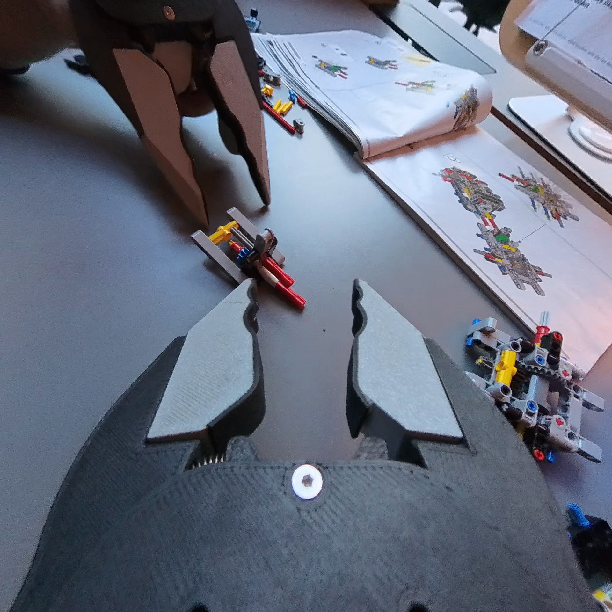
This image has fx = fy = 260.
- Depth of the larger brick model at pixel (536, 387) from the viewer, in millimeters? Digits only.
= 159
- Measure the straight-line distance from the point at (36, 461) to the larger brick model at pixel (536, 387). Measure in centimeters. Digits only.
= 27.8
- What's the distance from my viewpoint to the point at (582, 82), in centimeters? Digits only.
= 25.9
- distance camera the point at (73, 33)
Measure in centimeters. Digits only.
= 17.6
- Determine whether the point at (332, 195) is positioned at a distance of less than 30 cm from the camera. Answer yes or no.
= yes
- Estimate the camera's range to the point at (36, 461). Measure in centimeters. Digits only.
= 12.6
